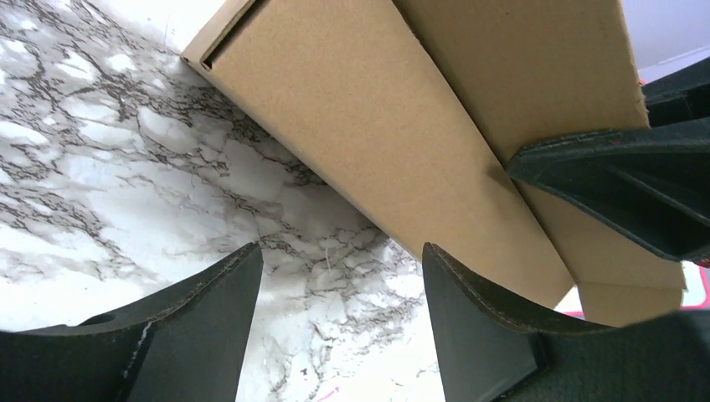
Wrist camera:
Is it more than 0.06 metres from the camera to the spot at (630, 129)?
Yes.
Pick the nearer of the spot at (311, 149) and the spot at (374, 265).
The spot at (311, 149).
which of the spot at (76, 115) and the spot at (455, 146) does the camera see from farther away
The spot at (76, 115).
Camera-to-spot at (377, 113) range, in m?
~0.139 metres.
Looking at this photo, what's the depth of the spot at (544, 59), in m?
~0.127 metres.
Taking depth into account, what's the distance between the spot at (374, 265) and the spot at (377, 113), in m?
~0.252 metres.
